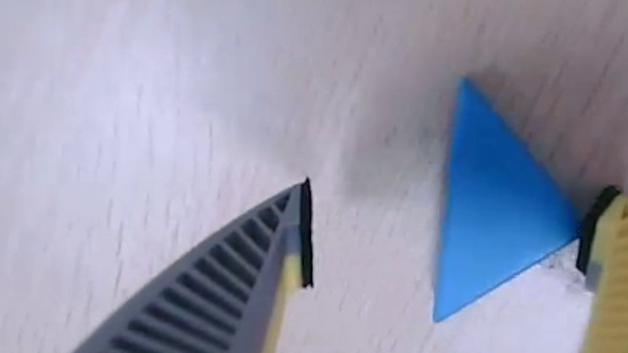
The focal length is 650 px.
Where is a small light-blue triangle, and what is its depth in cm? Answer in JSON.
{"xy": [507, 216], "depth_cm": 11.8}
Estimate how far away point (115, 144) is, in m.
0.13
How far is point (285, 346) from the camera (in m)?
0.14
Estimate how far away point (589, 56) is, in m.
0.11
